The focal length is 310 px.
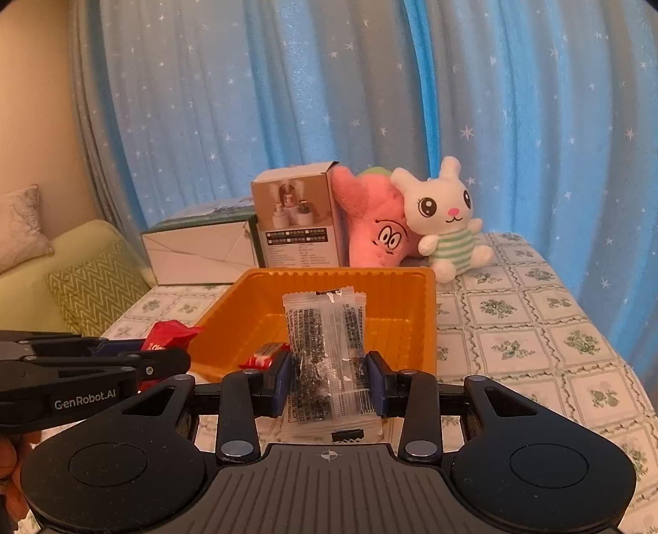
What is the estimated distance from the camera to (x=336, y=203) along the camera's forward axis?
1.692 ft

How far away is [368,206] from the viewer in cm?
50.8

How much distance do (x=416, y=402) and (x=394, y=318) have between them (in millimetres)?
345

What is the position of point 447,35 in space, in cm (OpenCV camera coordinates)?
(23.6, -46.8, 46.8)

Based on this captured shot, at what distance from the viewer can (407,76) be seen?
53.6 cm

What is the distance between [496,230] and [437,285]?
0.944ft

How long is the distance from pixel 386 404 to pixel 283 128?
2.808 feet

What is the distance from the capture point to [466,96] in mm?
519

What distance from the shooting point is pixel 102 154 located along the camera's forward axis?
110.4cm

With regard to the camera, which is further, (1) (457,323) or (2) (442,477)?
(1) (457,323)

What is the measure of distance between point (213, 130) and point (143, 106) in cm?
45.6

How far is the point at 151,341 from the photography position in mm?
190

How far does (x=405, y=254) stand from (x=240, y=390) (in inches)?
18.40

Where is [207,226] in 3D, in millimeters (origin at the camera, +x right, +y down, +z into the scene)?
(-221, -75, 539)

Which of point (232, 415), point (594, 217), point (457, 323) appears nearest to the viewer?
point (232, 415)

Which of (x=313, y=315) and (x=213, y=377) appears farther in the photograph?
(x=213, y=377)

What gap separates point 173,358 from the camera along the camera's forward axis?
0.585 ft

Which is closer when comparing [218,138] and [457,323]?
[457,323]

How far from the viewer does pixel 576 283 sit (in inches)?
24.87

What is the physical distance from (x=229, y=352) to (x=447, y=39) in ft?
2.235

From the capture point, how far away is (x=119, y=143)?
1.110m

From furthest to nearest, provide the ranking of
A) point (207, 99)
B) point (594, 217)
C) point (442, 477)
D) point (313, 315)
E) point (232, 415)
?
point (207, 99) > point (594, 217) > point (313, 315) > point (232, 415) > point (442, 477)

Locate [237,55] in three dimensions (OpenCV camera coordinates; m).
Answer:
(-0.258, -0.606, 0.716)
